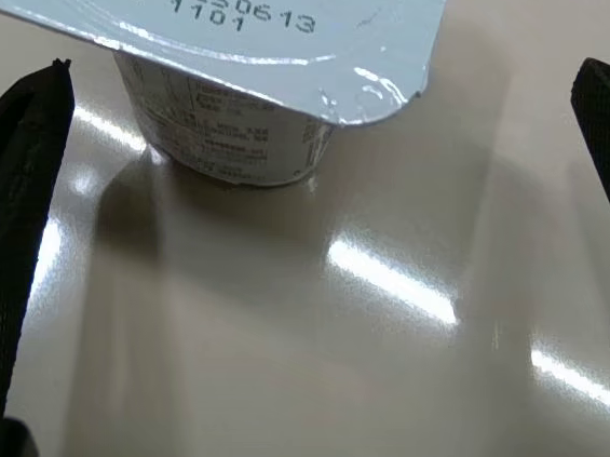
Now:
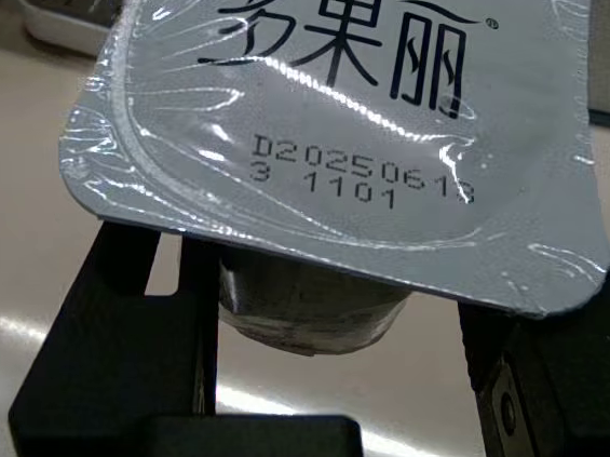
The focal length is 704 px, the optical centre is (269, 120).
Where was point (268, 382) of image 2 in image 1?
out of view
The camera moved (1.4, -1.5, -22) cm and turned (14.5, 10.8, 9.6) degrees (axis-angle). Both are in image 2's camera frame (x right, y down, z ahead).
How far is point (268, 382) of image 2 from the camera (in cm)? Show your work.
Same point in image 1: out of view, so can't triangulate
Depth by eye ≈ 32.1 cm
